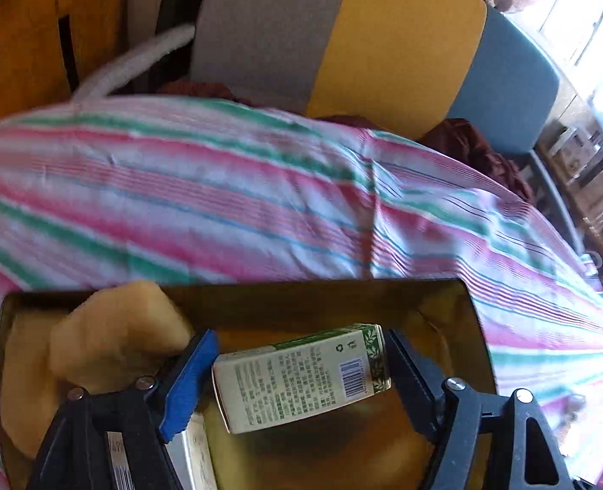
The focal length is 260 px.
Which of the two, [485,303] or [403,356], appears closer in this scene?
[403,356]

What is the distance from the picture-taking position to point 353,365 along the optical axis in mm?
93

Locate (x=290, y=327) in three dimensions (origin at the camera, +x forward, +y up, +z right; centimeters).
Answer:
(15.1, -4.9, -0.7)

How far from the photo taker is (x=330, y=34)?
20.04 inches

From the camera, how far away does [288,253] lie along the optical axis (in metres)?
0.180

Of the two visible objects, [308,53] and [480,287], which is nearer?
[480,287]

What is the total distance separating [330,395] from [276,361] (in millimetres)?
25

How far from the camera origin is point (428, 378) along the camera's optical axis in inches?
2.78

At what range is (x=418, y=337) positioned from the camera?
0.532ft

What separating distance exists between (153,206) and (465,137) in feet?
1.735

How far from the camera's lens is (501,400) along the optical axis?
2.18 inches

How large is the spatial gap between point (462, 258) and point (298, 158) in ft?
0.570

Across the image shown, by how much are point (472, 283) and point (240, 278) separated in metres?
0.200

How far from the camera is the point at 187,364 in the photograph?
0.254 ft

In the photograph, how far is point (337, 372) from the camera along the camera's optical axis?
9.1 centimetres

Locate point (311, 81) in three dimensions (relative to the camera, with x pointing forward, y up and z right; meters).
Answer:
(0.613, 0.445, 0.028)

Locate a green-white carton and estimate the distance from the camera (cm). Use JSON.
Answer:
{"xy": [301, 381], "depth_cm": 8.7}

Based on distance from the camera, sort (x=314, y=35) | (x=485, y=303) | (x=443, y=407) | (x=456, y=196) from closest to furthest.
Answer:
(x=443, y=407) → (x=485, y=303) → (x=456, y=196) → (x=314, y=35)
